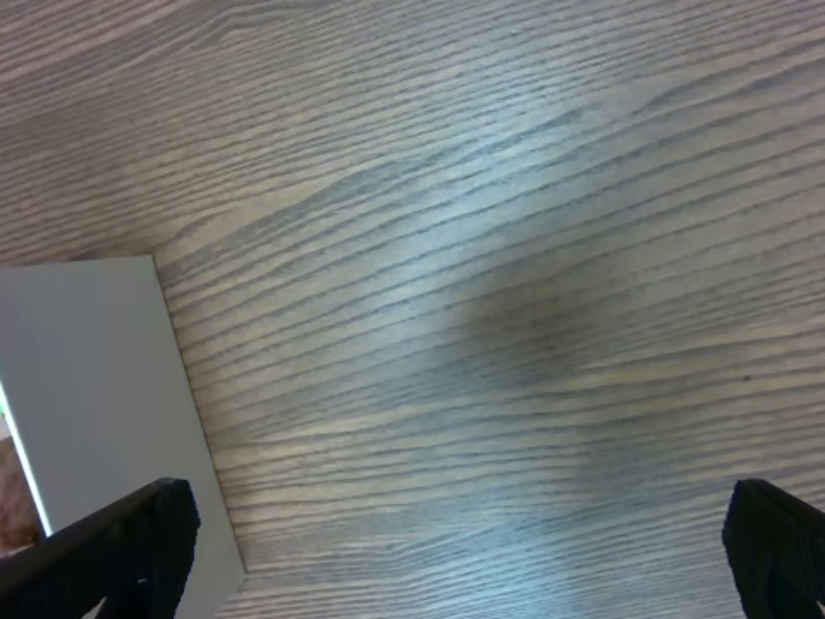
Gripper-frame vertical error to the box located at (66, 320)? Down: 2.7 cm.
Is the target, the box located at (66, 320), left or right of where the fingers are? Left.
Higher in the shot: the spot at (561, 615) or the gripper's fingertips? The gripper's fingertips.
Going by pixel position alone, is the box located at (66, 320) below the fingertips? No.
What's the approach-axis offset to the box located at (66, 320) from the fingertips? About 12.9 cm.
